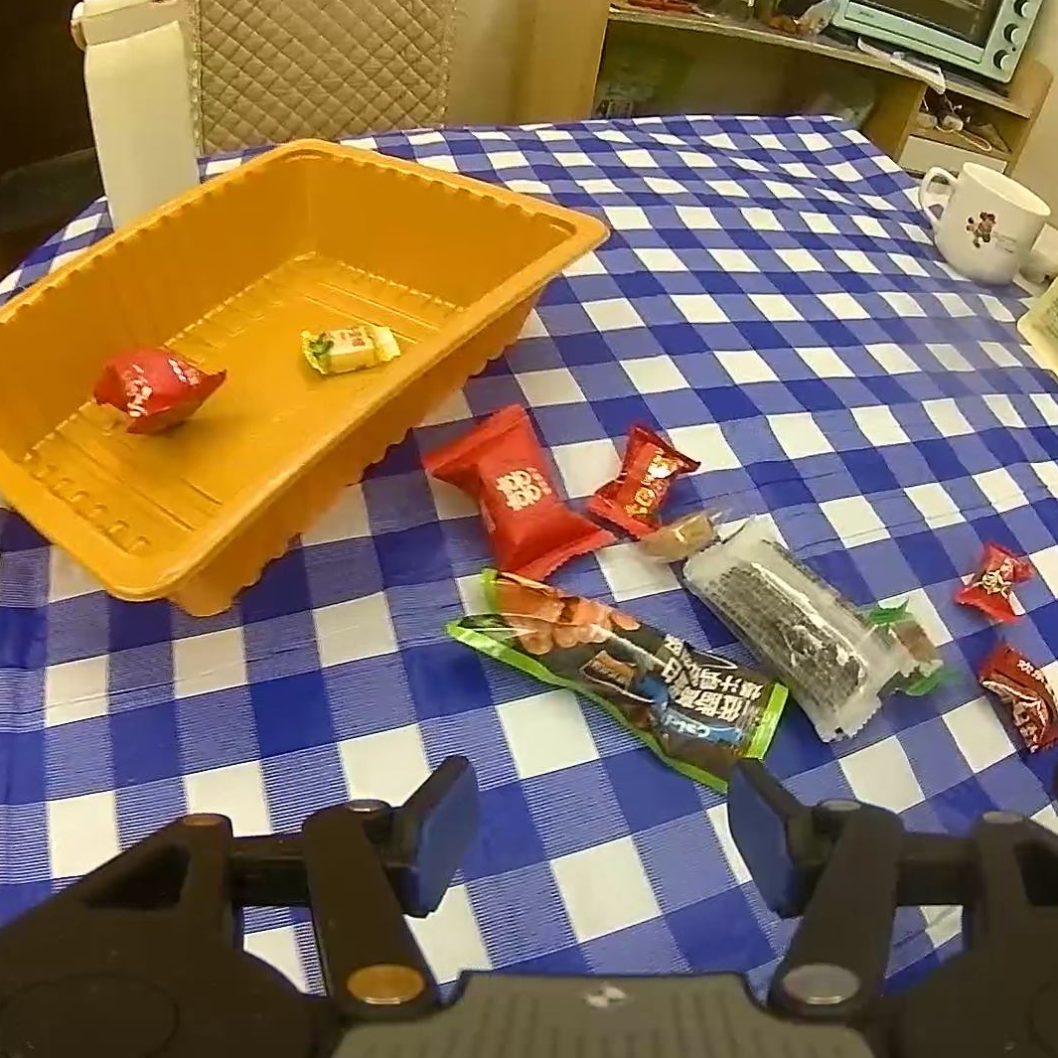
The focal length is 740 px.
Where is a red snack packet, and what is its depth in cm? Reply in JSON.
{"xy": [499, 463], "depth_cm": 27.1}
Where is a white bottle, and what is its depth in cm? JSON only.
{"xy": [139, 81], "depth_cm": 30.0}
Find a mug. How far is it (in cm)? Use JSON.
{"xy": [989, 221], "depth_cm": 47.4}
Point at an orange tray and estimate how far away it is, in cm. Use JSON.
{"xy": [311, 234], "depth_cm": 37.8}
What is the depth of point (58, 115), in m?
1.77
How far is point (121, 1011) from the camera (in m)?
0.05
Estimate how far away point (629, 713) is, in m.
0.24
